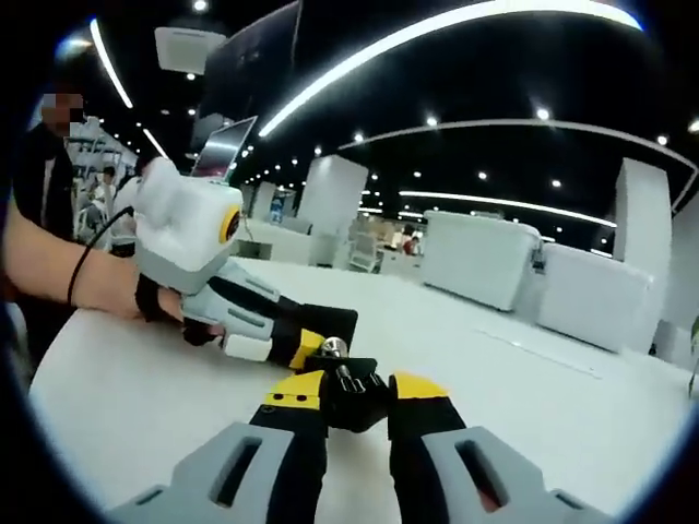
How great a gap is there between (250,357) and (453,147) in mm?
4505

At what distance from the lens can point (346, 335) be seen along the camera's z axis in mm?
189

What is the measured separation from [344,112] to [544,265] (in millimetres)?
3953

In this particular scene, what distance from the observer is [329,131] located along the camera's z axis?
4.12 meters

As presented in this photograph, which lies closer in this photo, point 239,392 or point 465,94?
point 239,392

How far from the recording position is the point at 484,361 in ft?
0.84

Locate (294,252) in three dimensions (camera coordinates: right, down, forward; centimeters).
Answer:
(-61.7, -10.1, 206.9)

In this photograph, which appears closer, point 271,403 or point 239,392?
point 271,403

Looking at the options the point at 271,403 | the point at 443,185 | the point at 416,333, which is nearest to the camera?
the point at 271,403

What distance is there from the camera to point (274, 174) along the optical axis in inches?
199.67

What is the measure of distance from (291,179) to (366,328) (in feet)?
17.93

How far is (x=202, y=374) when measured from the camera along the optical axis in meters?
0.12

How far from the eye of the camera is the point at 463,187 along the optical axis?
469.7 centimetres

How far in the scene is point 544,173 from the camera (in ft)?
9.68

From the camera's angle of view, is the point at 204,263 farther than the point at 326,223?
No

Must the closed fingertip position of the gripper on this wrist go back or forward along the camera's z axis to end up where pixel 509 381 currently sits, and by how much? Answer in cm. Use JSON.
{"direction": "forward", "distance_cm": 7.6}

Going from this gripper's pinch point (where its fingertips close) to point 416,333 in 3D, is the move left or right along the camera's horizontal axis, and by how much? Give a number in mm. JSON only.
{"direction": "right", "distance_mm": 71}

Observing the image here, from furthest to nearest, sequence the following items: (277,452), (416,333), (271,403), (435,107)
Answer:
(435,107), (416,333), (271,403), (277,452)

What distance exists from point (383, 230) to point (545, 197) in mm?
3704

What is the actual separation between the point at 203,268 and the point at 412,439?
5.36 inches

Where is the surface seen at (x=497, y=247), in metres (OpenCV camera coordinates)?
(0.423, -0.051, 0.625)

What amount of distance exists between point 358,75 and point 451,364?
3.40 meters

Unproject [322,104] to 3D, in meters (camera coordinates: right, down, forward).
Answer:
(-0.647, -2.694, 3.173)

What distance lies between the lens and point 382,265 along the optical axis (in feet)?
10.38

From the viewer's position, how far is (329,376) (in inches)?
4.97

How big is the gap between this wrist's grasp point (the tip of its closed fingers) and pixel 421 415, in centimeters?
6.2

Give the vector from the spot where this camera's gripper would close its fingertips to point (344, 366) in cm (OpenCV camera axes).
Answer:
(-2.2, 0.9, 0.6)
